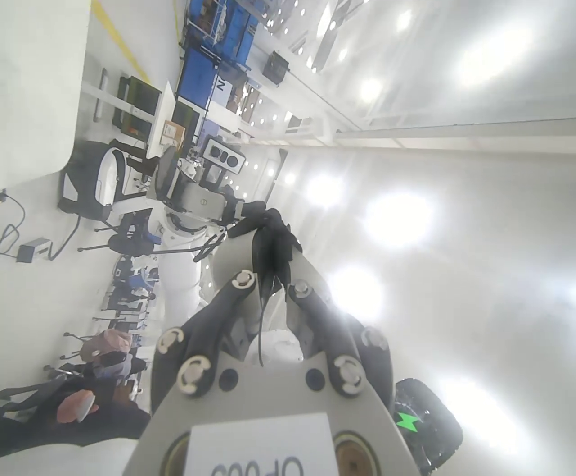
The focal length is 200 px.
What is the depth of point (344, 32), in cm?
514.3
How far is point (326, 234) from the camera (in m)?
4.943
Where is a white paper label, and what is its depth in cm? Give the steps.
Location: (294, 445)
Edges: (189, 444), (332, 444)
Size in pixels = 332 - 189 = 143 px
True size ≈ 3.3 cm
Depth = focal length * true size / size in pixels = 200 * 3.3 / 143 = 4.6 cm
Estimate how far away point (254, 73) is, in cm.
503.3
